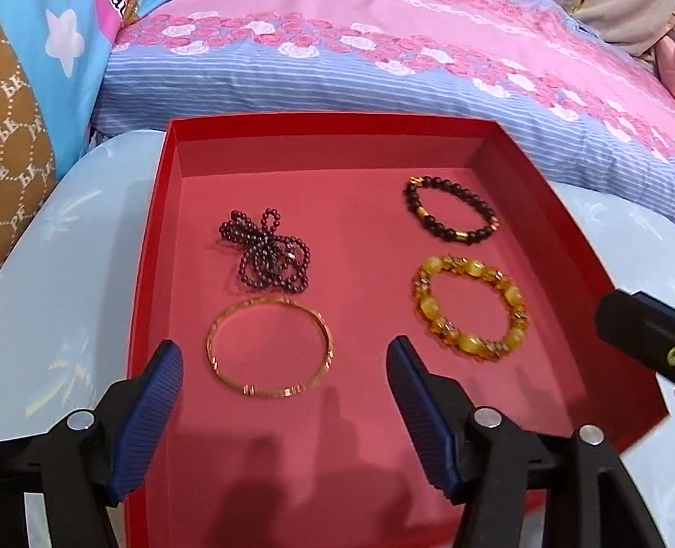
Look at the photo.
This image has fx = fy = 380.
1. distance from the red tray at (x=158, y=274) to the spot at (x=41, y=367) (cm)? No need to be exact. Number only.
9
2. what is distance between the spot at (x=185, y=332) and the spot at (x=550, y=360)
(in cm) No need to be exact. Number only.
21
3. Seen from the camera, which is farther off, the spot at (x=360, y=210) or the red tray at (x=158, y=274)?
spot at (x=360, y=210)
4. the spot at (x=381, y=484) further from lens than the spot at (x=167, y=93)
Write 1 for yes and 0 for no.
0
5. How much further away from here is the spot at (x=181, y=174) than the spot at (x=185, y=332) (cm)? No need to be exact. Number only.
6
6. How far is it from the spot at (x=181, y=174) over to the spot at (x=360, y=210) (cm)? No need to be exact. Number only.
12
